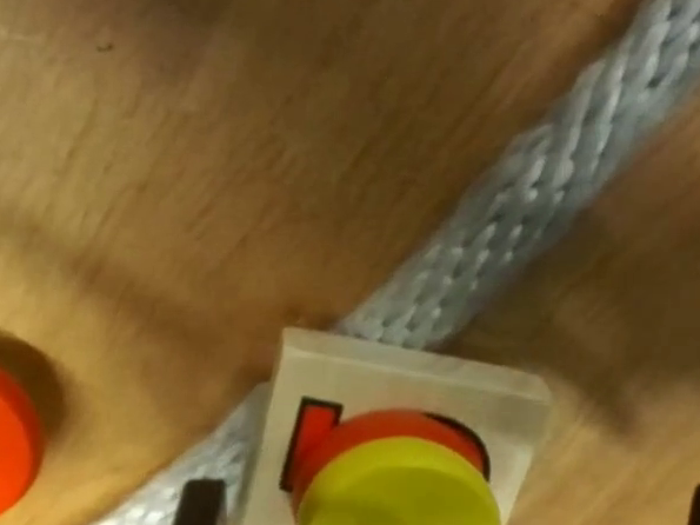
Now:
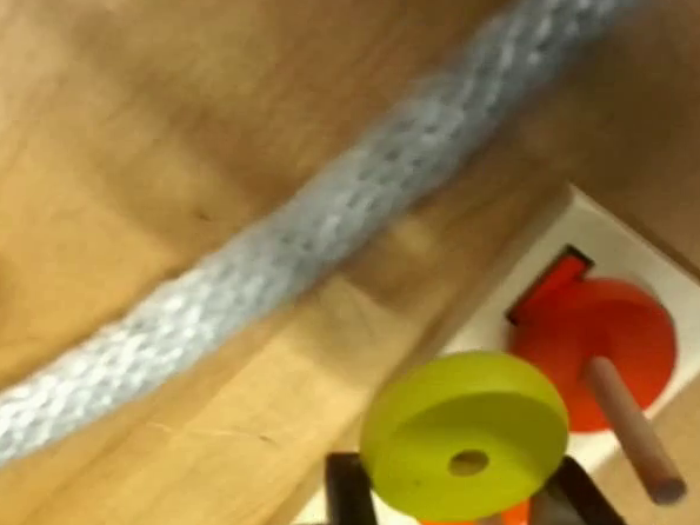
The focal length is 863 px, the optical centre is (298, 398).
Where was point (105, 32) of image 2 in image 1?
[184, 134]
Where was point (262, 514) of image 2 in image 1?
out of view
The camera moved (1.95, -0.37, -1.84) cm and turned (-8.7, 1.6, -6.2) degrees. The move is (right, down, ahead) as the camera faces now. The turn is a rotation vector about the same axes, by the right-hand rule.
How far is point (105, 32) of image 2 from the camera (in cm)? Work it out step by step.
Same point in image 1: (184, 134)
Lens distortion: small
Without the rotation = (184, 134) rotated by (8.7, -1.6, 6.2) degrees = (190, -32)
Parallax in x = 190 − 105 = 85 px
Pixels from centre = 190 − 298 = -108 px
Depth = (focal length × move right − pixels from centre × move ahead) ÷ parallax = (863 × 1.95 − (-108) × (-1.84)) ÷ 85 = (1682.85 − 198.72) ÷ 85 = 1484.13 ÷ 85 = 17.5 cm
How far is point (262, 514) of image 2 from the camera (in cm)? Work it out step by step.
Same point in image 1: out of view, so can't triangulate
Depth by eye ≈ 24.5 cm
